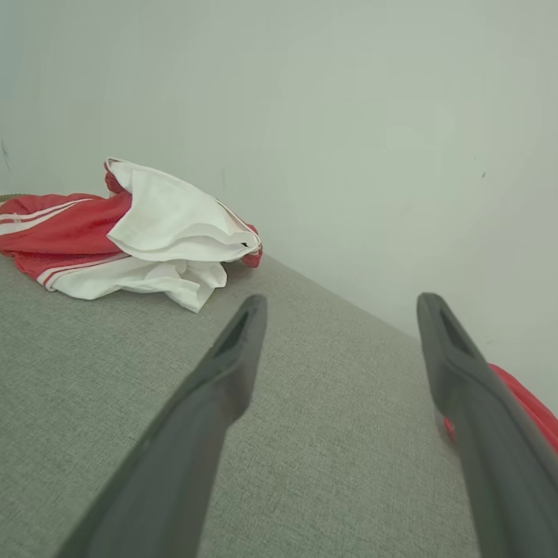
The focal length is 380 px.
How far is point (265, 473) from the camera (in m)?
0.24
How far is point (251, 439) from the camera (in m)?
0.26
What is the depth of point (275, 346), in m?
0.35
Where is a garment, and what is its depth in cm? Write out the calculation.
Position in the image: (142, 241)
Endpoints: (123, 289), (137, 165)
Apparent span = sqrt((137 - 123)^2 + (289 - 165)^2) = 125 px
Physical span: about 11.1 cm
Depth = focal length * physical span / apparent span = 380 * 11.1 / 125 = 33.7 cm
